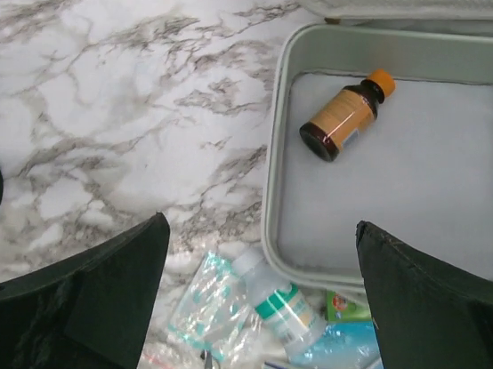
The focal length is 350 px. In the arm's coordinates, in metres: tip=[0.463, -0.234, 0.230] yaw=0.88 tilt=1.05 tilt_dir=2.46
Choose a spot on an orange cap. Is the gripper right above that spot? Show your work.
Orange cap: at (383, 81)
Where the gripper would land: (266, 238)
Error right in the image ≈ 0.112 m
Error up in the image ≈ 0.151 m
Image right, in the arm's axes = (cos(yaw), sin(yaw)) = (cos(0.88), sin(0.88)) = (0.637, 0.771)
Image up, in the arm's axes = (-sin(yaw), cos(yaw)) = (-0.771, 0.637)
Move = error right * image right + error up * image up = 0.112 * (0.637, 0.771) + 0.151 * (-0.771, 0.637) = (-0.045, 0.183) m
Target = tip + move = (0.463, -0.234) + (-0.045, 0.183) = (0.418, -0.051) m
Distance to move = sqrt((-0.045)^2 + 0.183^2) = 0.188 m
Lined up (within 0.02 m)? 0.188 >= 0.02, so no
